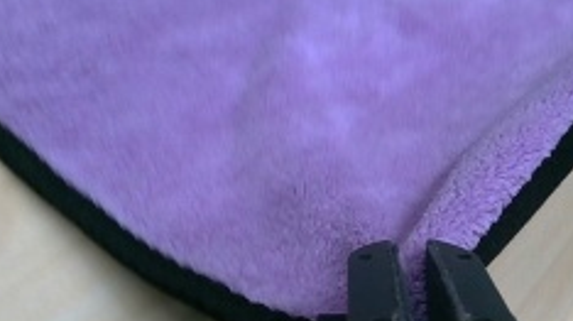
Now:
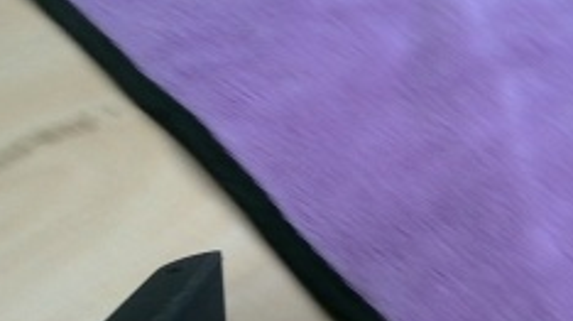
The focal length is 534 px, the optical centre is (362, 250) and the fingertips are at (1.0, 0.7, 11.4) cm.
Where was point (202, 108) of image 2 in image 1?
[37, 137]
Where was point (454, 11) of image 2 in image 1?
[293, 55]
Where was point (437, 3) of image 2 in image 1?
[278, 48]
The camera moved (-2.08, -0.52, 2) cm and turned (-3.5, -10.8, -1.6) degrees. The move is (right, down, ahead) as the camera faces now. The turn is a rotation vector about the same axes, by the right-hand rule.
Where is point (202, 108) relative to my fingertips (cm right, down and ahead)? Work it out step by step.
In image 1: (37, 137)
Lens distortion: small
Without the rotation = (37, 137) rotated by (3.5, 10.8, 1.6) degrees = (162, 107)
Disparity in x = 162 - 202 = -40 px
Pixels from centre = 162 - 362 = -200 px
Depth = (focal length * move right - pixels from centre * move ahead) / disparity = (534 * (-2.08) - (-200) * 2) / (-40) = (-1110.72 - (-400)) / (-40) = -710.72 / (-40) = 17.8 cm
Right of the camera = (x - centre x) * depth / focal length = (202 - 362) * 17.8 / 534 = -5.3 cm
Down from the camera = (y - centre y) * depth / focal length = (108 - 250) * 17.8 / 534 = -4.7 cm
From the fingertips = (right, down, depth) - fingertips = (-5.3, -4.7, 17.8) - (1.0, 0.7, 11.4) = (-6.3, -5.4, 6.4) cm
Is that point where the fingertips would close? no
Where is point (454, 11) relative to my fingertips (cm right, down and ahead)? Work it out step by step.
In image 1: (293, 55)
Lens distortion: small
Without the rotation = (293, 55) rotated by (3.5, 10.8, 1.6) degrees = (400, 18)
Disparity in x = 400 - 454 = -54 px
Pixels from centre = 400 - 362 = 38 px
Depth = (focal length * move right - pixels from centre * move ahead) / disparity = (534 * (-2.08) - 38 * 2) / (-54) = (-1110.72 - 76) / (-54) = -1186.72 / (-54) = 22.0 cm
Right of the camera = (x - centre x) * depth / focal length = (454 - 362) * 22.0 / 534 = 3.8 cm
Down from the camera = (y - centre y) * depth / focal length = (11 - 250) * 22.0 / 534 = -9.8 cm
From the fingertips = (right, down, depth) - fingertips = (3.8, -9.8, 22.0) - (1.0, 0.7, 11.4) = (2.8, -10.5, 10.6) cm
Is that point where the fingertips would close? no
